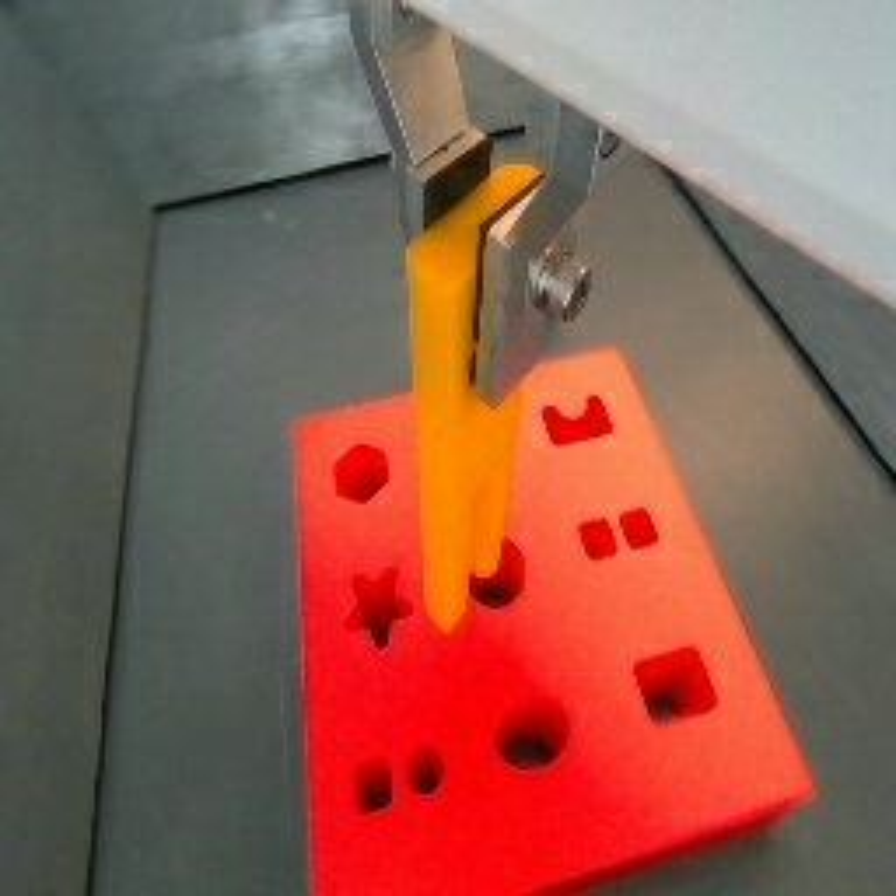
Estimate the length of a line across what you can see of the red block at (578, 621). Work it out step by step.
Actual span ≈ 22.9 cm
Edges: (307, 682), (727, 588)
Span in the image = sqrt((727 - 307)^2 + (682 - 588)^2) = 430 px
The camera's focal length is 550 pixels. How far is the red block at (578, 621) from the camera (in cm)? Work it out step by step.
Distance = focal length * actual span / span in the image = 550 * 22.9 / 430 = 29.3 cm
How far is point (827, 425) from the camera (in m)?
0.41
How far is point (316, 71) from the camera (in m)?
0.58
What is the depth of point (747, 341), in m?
0.46
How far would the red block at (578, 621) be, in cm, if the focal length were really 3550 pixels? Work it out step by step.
Distance = focal length * actual span / span in the image = 3550 * 22.9 / 430 = 189.1 cm
